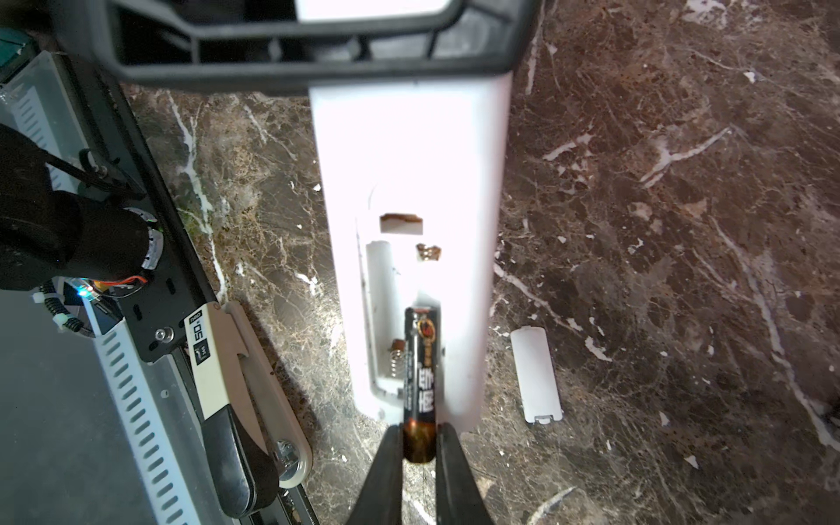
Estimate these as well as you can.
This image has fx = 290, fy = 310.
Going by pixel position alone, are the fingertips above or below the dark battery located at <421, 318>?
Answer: Below.
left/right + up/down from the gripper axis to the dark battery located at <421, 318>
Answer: Right: 0.2 centimetres; up: 3.9 centimetres.
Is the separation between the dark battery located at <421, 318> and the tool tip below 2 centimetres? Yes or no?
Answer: No.
